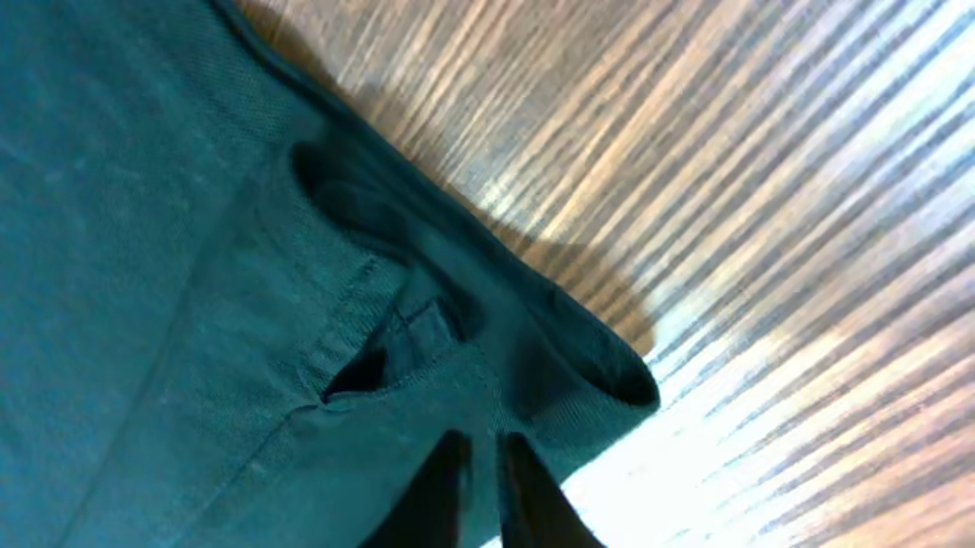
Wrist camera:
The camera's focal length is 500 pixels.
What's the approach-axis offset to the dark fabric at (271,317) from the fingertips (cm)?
approx. 3.6 cm

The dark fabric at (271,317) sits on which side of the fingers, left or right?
left

